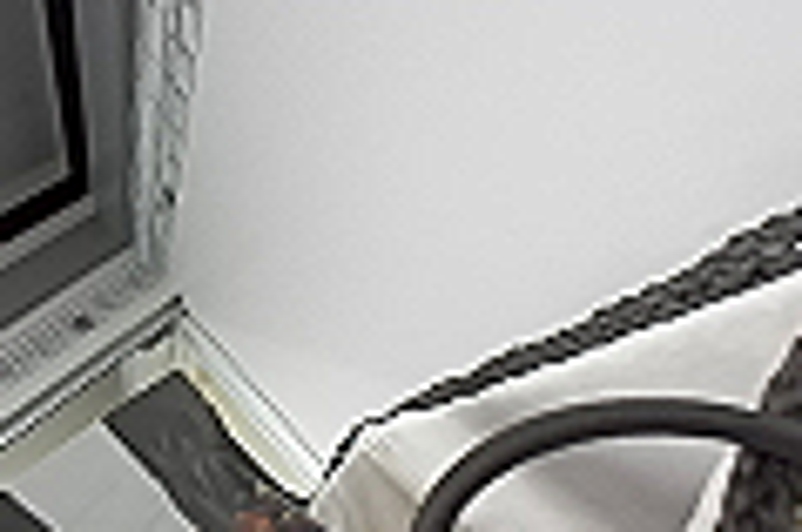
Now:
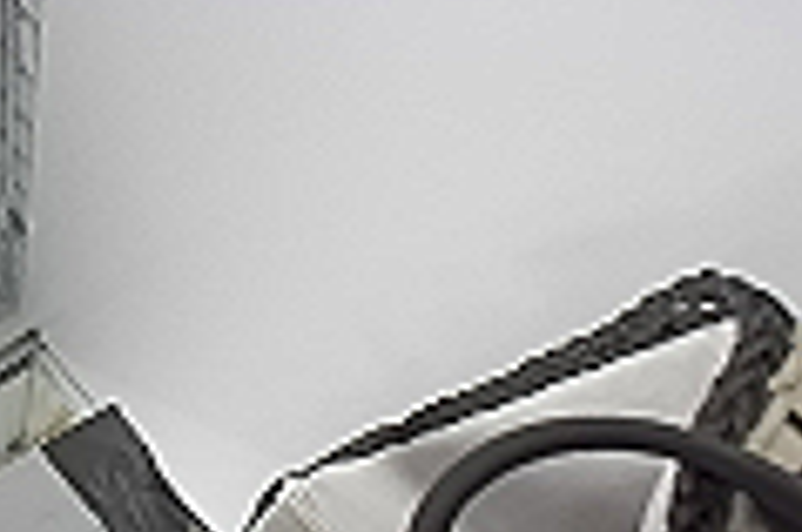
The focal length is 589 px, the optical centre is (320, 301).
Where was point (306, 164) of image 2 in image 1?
[455, 95]
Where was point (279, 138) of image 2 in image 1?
[429, 74]
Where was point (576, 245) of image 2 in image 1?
[721, 130]
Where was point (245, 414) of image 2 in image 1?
[385, 348]
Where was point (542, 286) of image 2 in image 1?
[688, 174]
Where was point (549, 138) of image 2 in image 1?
[694, 32]
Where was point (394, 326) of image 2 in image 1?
[538, 237]
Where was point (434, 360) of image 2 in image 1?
[578, 264]
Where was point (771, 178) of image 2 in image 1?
out of view
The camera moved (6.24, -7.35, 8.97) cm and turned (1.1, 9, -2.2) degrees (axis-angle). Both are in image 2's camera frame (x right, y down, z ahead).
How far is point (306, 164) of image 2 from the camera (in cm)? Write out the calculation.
In image 1: (455, 95)
Lens distortion: small
Without the rotation = (455, 95) rotated by (-1.1, -9, 2.2) degrees = (367, 116)
Disparity in x = 367 - 306 = 61 px
Pixels from centre = 367 - 320 = 47 px
Depth = (focal length * move right - pixels from centre * move ahead) / disparity = (589 * 6.24 - 47 * 8.97) / 61 = (3675.36 - 421.59) / 61 = 3253.77 / 61 = 53.3 cm
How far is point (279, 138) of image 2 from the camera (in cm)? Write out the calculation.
In image 1: (429, 74)
Lens distortion: small
Without the rotation = (429, 74) rotated by (-1.1, -9, 2.2) degrees = (343, 93)
Disparity in x = 343 - 279 = 64 px
Pixels from centre = 343 - 320 = 23 px
Depth = (focal length * move right - pixels from centre * move ahead) / disparity = (589 * 6.24 - 23 * 8.97) / 64 = (3675.36 - 206.31) / 64 = 3469.05 / 64 = 54.2 cm
